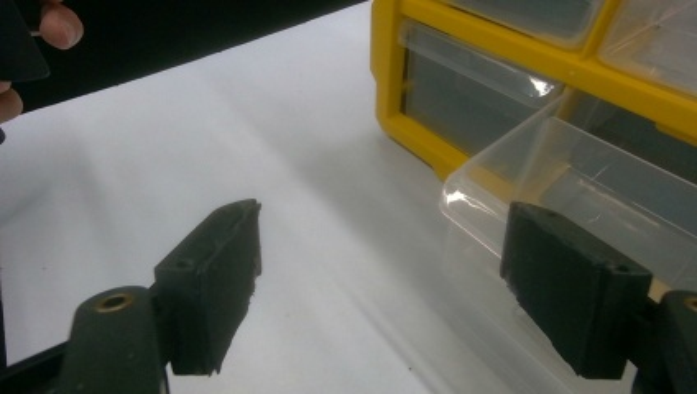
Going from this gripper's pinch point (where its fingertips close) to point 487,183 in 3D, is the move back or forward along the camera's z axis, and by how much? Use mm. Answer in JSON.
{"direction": "forward", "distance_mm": 60}

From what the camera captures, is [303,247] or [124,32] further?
[124,32]

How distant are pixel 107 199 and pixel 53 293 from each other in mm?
81

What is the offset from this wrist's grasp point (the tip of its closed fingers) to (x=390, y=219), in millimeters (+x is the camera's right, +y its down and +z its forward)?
(22, 10, 149)

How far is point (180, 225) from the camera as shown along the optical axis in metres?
0.27

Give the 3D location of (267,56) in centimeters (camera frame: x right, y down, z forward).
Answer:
(-9.6, -16.8, 42.5)

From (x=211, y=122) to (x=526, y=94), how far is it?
0.28 meters

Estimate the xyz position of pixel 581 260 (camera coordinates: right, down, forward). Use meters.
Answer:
(0.046, 0.012, 0.070)

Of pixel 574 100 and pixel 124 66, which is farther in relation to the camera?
pixel 124 66

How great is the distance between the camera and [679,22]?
0.463ft

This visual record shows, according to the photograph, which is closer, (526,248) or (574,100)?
(526,248)

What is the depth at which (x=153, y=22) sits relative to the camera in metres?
0.40

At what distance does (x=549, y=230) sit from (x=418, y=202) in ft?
0.63

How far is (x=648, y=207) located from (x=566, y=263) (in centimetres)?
15.5

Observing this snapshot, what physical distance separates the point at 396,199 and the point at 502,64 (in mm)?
117

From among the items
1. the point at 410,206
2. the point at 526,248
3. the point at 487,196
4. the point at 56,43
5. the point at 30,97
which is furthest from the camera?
the point at 30,97

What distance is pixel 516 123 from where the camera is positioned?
0.728ft

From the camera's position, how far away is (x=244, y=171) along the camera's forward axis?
0.986ft

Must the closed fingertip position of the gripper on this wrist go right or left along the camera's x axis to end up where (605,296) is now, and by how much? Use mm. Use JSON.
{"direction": "right", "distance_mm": 38}

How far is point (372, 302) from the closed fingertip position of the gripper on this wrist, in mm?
122

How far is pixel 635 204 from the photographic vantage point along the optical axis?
18.7 cm

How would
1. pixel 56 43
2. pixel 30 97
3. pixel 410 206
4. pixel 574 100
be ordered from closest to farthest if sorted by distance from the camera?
pixel 56 43 → pixel 574 100 → pixel 410 206 → pixel 30 97

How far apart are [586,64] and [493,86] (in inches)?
1.85

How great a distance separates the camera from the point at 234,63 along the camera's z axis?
0.42 metres

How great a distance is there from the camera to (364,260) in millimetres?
239

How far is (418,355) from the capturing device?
19.7 cm

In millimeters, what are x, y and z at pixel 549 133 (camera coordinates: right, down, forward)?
(104, -33, 183)
